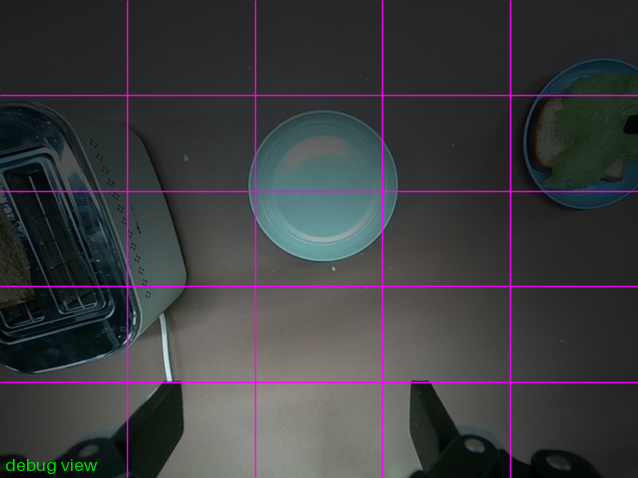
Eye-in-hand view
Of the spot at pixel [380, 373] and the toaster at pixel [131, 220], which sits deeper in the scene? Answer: The spot at pixel [380, 373]
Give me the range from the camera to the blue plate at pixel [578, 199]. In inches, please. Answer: 21.4in
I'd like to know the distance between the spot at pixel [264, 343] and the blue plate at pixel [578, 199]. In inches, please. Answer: 19.5in
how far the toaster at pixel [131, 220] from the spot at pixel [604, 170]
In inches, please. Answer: 23.3in
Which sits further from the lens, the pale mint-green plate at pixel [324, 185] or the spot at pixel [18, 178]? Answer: The pale mint-green plate at pixel [324, 185]
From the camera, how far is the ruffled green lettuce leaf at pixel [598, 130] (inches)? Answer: 19.6in
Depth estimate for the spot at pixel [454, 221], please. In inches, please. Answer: 21.8in
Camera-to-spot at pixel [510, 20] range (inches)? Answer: 20.0in
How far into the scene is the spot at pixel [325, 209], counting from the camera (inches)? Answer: 21.1in
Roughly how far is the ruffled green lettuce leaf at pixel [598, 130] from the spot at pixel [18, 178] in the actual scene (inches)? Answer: 26.1in
